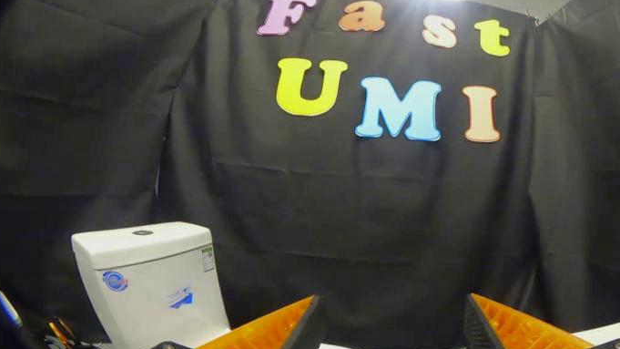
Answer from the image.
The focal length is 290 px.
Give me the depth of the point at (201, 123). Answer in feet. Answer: 4 feet
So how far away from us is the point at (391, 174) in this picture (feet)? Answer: 4 feet
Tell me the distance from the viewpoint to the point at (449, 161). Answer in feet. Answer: 4 feet
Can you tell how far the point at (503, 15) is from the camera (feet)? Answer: 4 feet
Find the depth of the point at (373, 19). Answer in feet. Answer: 4 feet
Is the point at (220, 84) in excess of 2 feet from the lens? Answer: yes
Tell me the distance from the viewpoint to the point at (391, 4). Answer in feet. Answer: 4 feet
